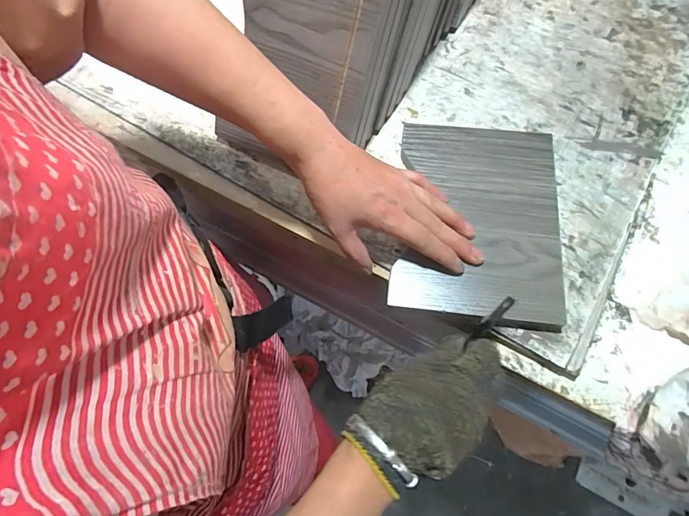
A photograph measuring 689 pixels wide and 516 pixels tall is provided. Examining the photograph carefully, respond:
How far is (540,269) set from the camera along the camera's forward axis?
0.35 metres

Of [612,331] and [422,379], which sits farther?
[612,331]

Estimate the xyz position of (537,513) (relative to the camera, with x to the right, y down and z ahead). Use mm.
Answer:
(499, 662, 1074)

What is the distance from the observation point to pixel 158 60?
0.28 m

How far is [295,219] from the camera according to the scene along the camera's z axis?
0.40 meters

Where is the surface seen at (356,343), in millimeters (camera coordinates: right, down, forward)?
(25, 182, 881)

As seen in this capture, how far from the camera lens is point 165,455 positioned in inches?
7.13

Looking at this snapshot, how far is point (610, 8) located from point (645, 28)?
0.05m

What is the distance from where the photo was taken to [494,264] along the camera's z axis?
1.168 feet

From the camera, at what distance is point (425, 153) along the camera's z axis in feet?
1.32

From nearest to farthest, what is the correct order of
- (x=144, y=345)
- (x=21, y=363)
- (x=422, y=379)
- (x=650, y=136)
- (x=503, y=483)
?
(x=21, y=363) < (x=144, y=345) < (x=422, y=379) < (x=650, y=136) < (x=503, y=483)

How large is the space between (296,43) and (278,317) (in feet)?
0.84

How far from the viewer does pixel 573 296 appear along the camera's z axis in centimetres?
36.0

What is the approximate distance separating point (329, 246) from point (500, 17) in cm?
35.5

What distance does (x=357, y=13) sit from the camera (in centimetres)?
32.5

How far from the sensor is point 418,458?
0.975 ft

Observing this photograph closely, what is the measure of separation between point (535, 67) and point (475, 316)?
305 millimetres

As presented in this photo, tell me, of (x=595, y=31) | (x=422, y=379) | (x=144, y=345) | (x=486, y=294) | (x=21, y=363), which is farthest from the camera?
(x=595, y=31)

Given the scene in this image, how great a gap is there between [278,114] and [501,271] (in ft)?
0.73

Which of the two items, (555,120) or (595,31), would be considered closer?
(555,120)

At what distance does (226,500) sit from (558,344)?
0.31 meters

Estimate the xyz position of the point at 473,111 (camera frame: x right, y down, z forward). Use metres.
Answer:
(0.137, -0.156, 0.442)
